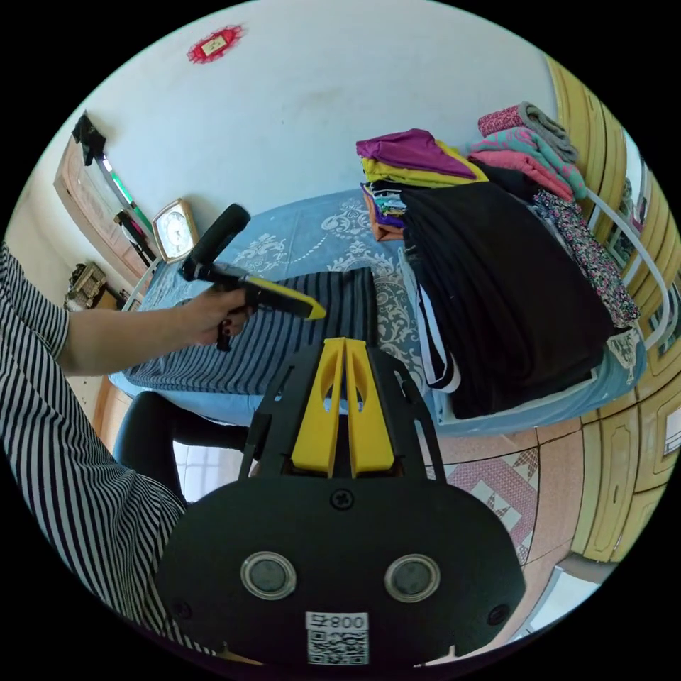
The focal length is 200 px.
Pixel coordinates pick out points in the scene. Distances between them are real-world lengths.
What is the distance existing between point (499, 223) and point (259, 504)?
0.423m

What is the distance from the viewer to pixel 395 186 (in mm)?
460

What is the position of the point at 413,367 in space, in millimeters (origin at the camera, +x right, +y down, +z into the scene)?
(141, 42, 385)

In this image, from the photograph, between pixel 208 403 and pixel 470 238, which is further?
pixel 208 403

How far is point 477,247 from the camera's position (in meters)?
0.206

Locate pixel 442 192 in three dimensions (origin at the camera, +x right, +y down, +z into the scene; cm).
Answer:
(20.8, -32.4, 31.6)

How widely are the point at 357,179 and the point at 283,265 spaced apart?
68.5 centimetres

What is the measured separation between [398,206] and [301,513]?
0.690 meters

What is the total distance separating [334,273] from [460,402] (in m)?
0.416

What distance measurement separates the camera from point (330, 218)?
0.767 m

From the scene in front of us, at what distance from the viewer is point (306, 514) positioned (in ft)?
0.134

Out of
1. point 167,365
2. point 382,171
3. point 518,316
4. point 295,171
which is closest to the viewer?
point 518,316

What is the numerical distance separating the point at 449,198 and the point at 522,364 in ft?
1.121

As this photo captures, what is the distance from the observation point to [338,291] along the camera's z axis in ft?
1.624

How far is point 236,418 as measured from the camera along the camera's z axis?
1.549ft

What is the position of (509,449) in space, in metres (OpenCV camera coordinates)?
(0.822, 0.508, 0.700)

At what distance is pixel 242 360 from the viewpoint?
47.1 cm

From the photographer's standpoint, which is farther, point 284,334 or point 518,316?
point 284,334

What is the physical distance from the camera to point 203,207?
933mm

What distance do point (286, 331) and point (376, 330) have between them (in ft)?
0.718

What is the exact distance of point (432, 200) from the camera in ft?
0.900

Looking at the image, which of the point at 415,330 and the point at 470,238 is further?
the point at 415,330

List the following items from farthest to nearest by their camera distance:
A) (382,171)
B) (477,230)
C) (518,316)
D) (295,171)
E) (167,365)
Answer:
(295,171), (167,365), (382,171), (477,230), (518,316)
